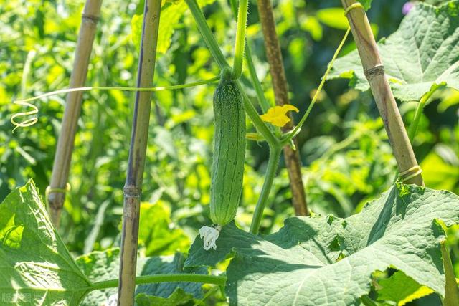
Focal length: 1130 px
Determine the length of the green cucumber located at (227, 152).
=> 0.6 feet
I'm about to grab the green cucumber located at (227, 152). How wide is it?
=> 0.1 feet
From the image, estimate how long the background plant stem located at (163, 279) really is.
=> 0.5 feet
